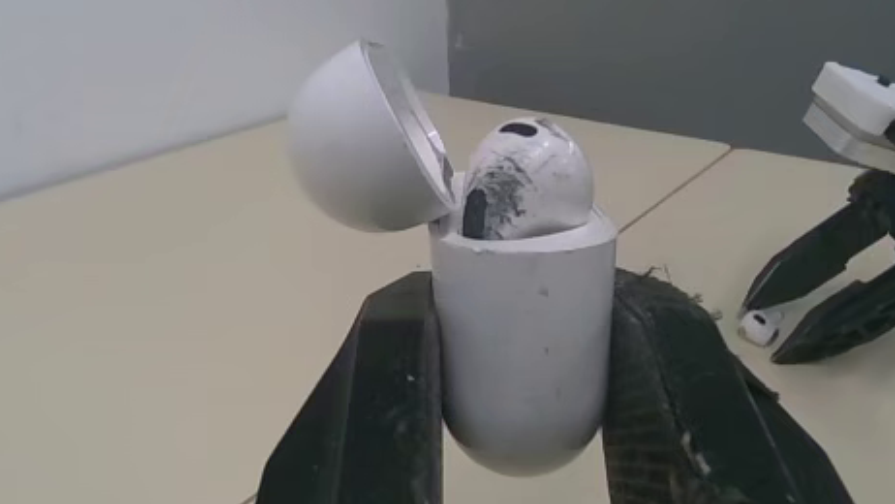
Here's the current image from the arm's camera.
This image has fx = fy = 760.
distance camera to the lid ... 7 cm
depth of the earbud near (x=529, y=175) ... 8 cm
